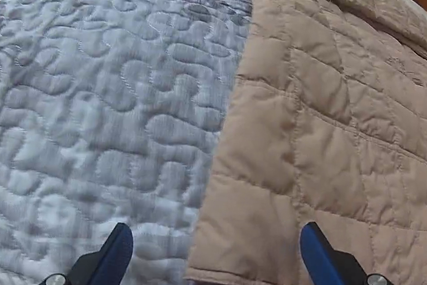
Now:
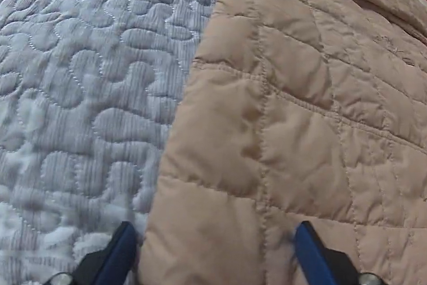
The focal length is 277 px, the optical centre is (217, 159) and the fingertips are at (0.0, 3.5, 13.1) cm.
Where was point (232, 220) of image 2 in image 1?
[274, 213]
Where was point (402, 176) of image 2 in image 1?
[409, 185]
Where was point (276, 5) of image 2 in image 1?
[302, 29]
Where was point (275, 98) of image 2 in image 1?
[304, 113]
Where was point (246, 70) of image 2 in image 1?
[281, 88]
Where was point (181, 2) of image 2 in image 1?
[218, 21]
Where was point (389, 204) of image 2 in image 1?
[399, 208]
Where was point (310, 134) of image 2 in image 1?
[333, 145]
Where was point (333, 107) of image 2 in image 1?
[352, 123]
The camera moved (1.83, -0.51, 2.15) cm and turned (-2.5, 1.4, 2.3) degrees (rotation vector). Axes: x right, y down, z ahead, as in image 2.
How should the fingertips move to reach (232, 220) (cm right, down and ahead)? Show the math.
Match in image 1: (274, 213)
Lens distortion: small
Corrected for the turn = (274, 213) rotated by (2.5, -1.4, -2.3) degrees = (268, 198)
Parallax in x = 268 - 232 = 36 px
Pixels from centre = 268 - 217 = 51 px
Depth = (focal length * move right - pixels from centre * move ahead) / parallax = (277 * 1.83 - 51 * 2.15) / 36 = (506.91 - 109.65) / 36 = 397.26 / 36 = 11.0 cm
Right of the camera = (x - centre x) * depth / focal length = (232 - 217) * 11.0 / 277 = 0.6 cm
Down from the camera = (y - centre y) * depth / focal length = (220 - 159) * 11.0 / 277 = 2.4 cm
Offset = (right, down, depth) - fingertips = (0.6, 2.4, 11.0) - (0.0, 3.5, 13.1) = (0.6, -1.1, -2.1) cm
Would closing now pinch that exact spot? maybe
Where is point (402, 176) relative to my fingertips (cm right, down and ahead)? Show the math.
Match in image 1: (409, 185)
Lens distortion: too large to triangulate
Estimated depth: about 15.4 cm
Right of the camera: about 12.3 cm
Down from the camera: about 1.2 cm
Offset = (right, down, depth) - fingertips = (12.3, 1.2, 15.4) - (0.0, 3.5, 13.1) = (12.3, -2.3, 2.3) cm
Would closing now pinch that exact spot? no
